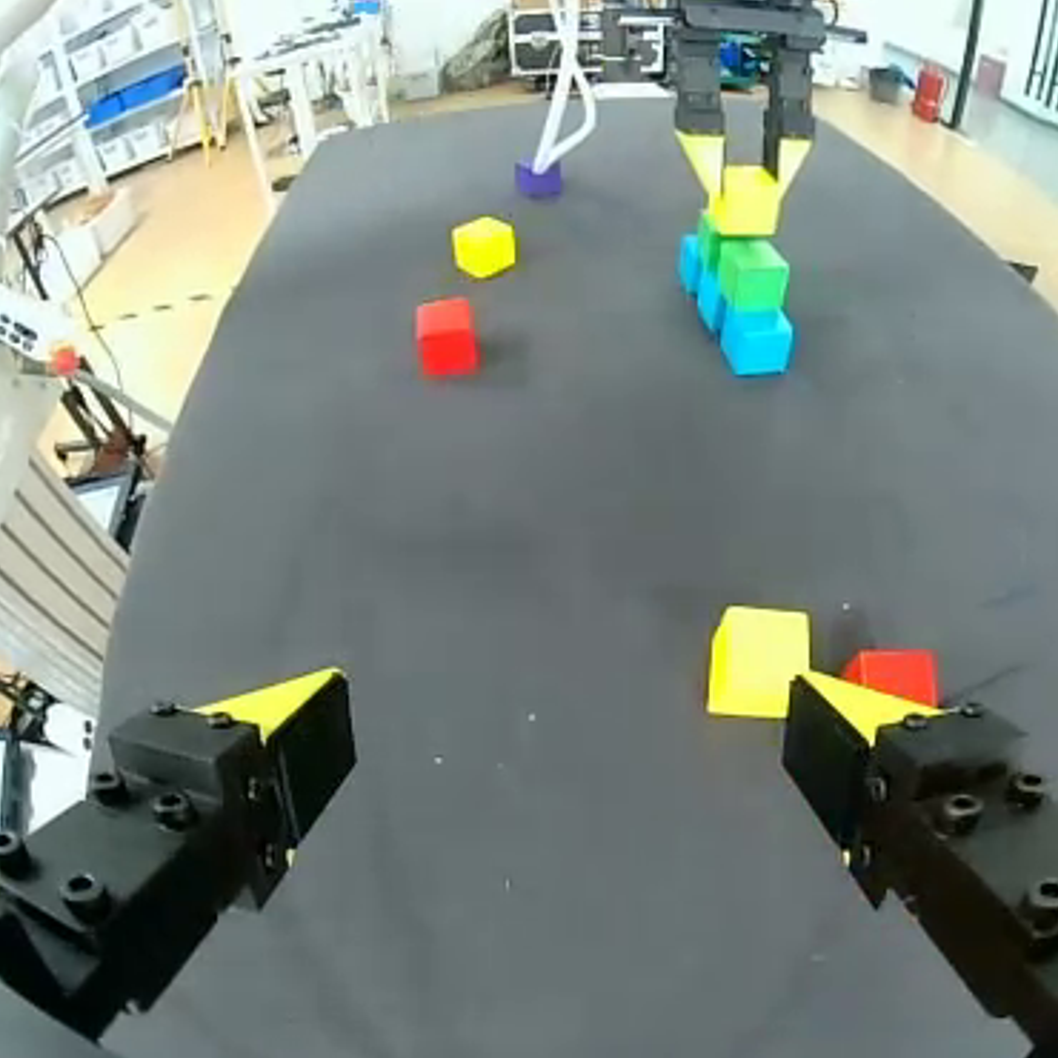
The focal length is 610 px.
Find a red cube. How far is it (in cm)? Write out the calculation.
Position in the image: (441, 324)
Edges: (440, 302), (451, 376)
Size in the image = √((451 − 440)² + (376 − 302)²) = 75 px
Actual size ≈ 4.2 cm
Distance = focal length × actual size ÷ size in the image = 610 × 4.2 ÷ 75 = 34.2 cm
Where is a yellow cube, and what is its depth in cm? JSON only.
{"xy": [759, 644], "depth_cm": 19.3}
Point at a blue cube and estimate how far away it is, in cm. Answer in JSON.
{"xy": [759, 338], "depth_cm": 31.3}
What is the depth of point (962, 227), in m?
0.491
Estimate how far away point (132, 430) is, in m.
1.266
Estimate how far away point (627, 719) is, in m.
0.207
